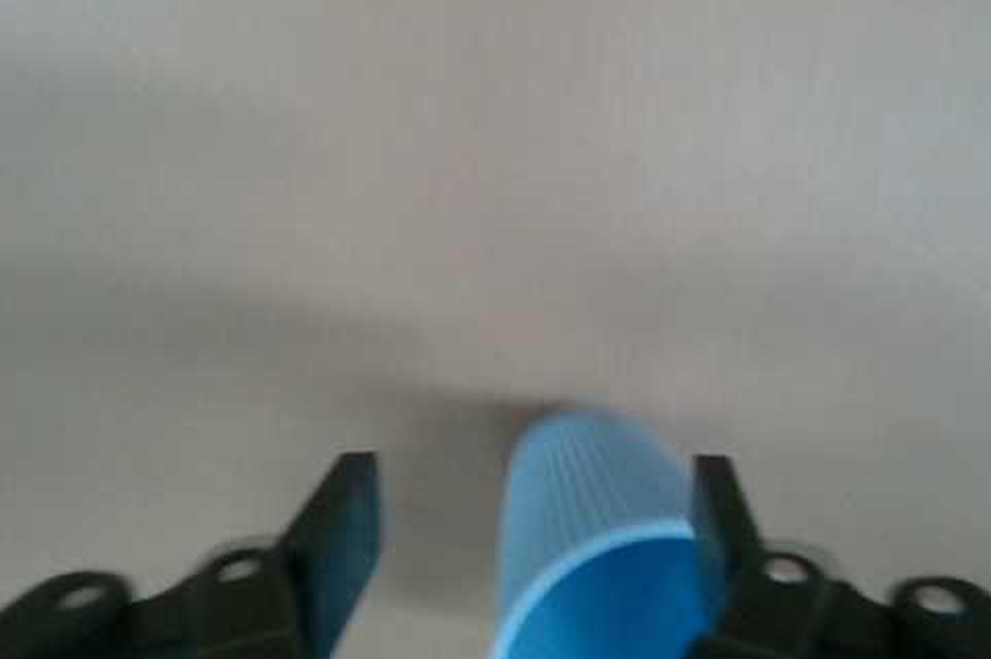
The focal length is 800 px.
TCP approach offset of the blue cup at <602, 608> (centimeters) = 5.2
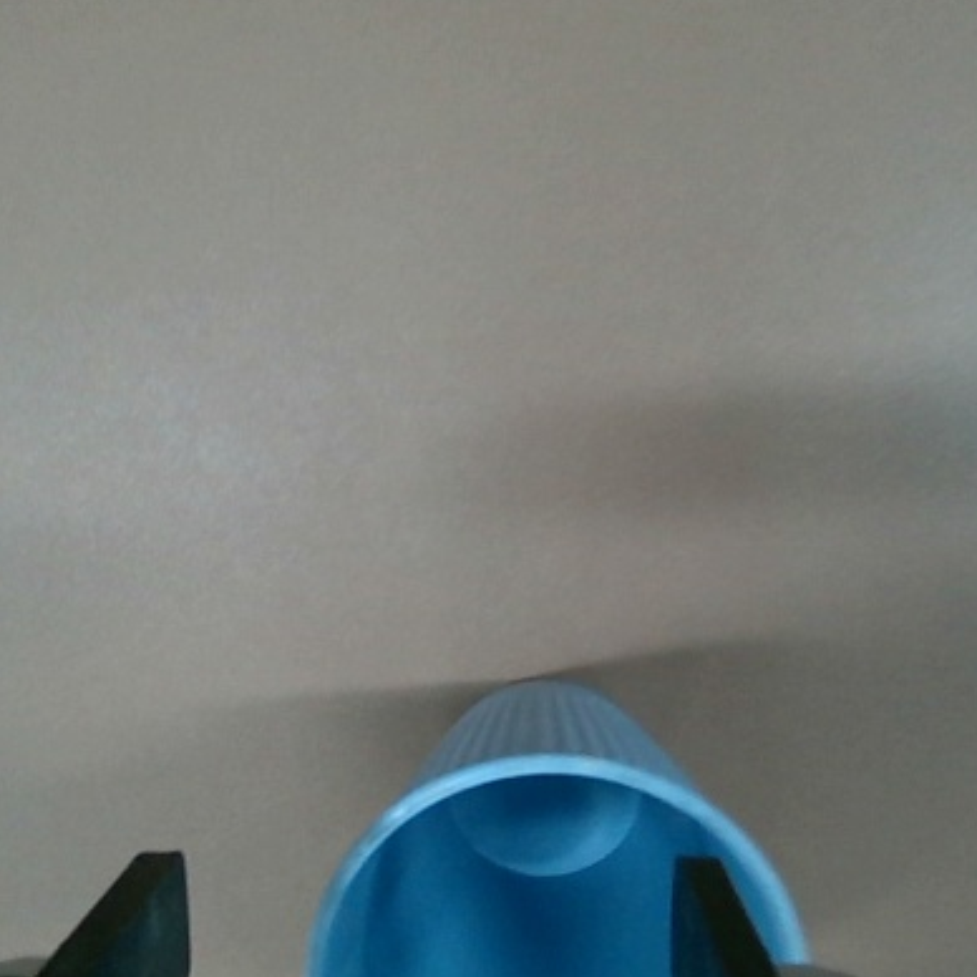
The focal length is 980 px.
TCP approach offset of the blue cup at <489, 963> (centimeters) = 4.7
